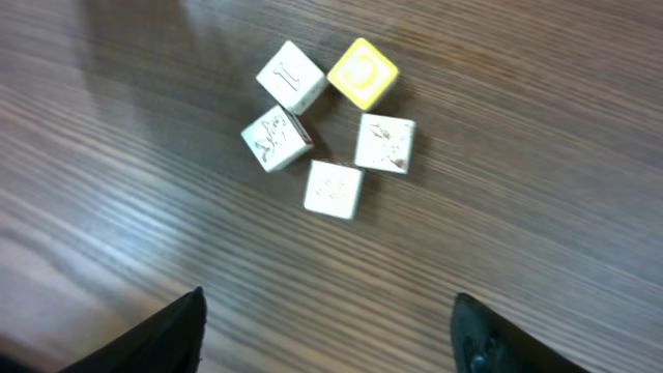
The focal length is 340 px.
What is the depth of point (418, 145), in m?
0.218
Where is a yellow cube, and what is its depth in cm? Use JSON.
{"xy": [362, 72], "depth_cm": 18.9}
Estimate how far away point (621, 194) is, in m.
0.204
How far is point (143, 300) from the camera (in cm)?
26.7
